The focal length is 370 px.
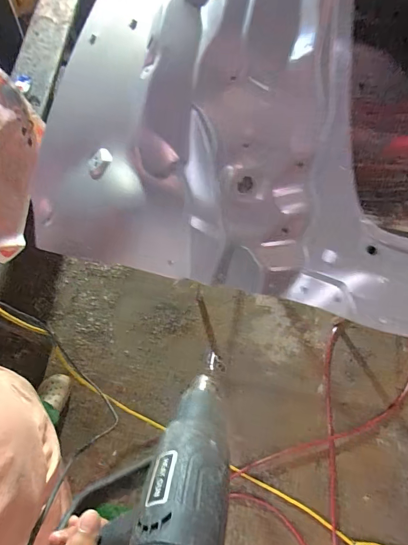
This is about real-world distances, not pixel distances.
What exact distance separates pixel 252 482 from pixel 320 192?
1131 mm

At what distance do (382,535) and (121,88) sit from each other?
169.5 cm

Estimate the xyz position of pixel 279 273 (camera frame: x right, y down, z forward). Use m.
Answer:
(0.114, 0.003, 0.585)

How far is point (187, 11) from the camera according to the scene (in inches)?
30.39

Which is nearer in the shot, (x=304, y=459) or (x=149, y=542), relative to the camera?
(x=149, y=542)

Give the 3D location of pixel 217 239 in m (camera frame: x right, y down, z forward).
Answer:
(0.019, -0.055, 0.627)

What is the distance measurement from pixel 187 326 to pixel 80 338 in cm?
44.2

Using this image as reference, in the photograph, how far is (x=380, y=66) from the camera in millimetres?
1087

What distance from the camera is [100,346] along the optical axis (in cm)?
144.2

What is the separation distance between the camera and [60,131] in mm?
1192

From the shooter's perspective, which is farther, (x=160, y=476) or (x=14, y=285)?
(x=14, y=285)

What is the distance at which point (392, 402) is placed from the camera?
1.477 meters

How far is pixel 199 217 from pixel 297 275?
189 mm

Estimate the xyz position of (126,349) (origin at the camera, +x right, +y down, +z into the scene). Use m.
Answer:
(-0.320, 0.317, 1.447)

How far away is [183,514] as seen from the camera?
0.824 feet

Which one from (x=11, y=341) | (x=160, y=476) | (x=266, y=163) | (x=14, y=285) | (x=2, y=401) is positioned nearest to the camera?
(x=160, y=476)

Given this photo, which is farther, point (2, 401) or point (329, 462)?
point (329, 462)

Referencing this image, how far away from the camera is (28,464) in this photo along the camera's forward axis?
0.387 m

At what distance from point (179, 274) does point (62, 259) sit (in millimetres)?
1152

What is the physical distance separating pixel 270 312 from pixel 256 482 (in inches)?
25.43

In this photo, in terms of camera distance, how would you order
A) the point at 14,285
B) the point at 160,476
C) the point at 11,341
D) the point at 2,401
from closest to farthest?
the point at 160,476
the point at 2,401
the point at 11,341
the point at 14,285

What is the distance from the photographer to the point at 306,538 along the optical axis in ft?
4.067

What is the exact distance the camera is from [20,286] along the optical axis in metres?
1.472
